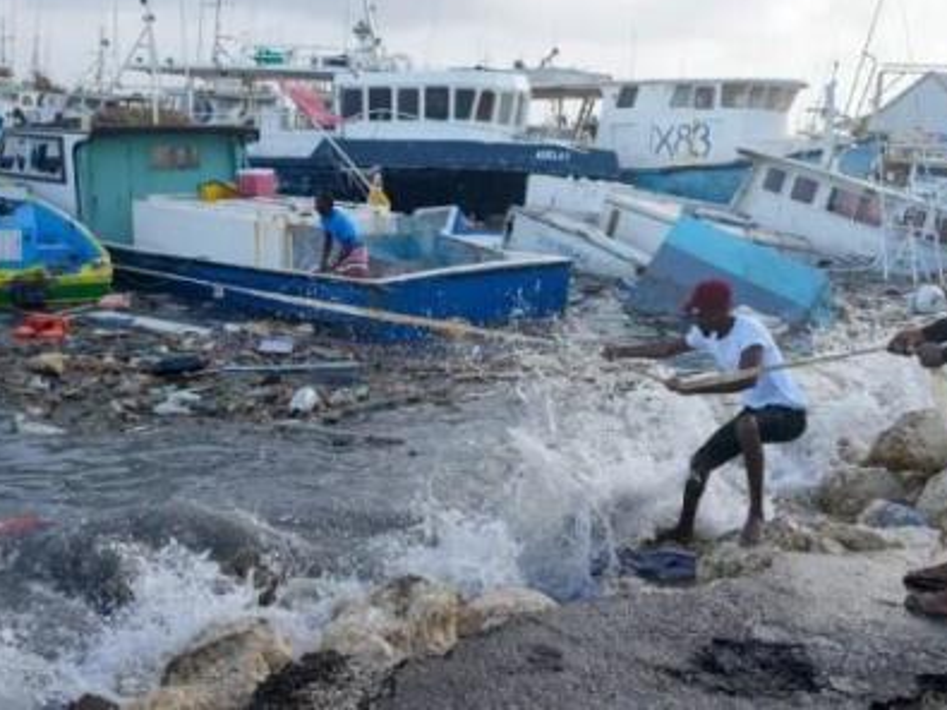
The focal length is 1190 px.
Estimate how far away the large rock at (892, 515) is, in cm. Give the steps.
Edges: (856, 516), (925, 516)
Physical span ~ 38.9 cm
Span in the image = 925 - 856 = 69 px
Depth = focal length * physical span / span in the image = 1190 * 38.9 / 69 = 670.9 cm
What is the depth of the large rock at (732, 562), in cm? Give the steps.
Edges: (695, 567), (779, 551)
Physical span ~ 40.7 cm
Span in the image = sqrt((779 - 695)**2 + (567 - 551)**2) = 86 px
Depth = focal length * physical span / span in the image = 1190 * 40.7 / 86 = 563.2 cm
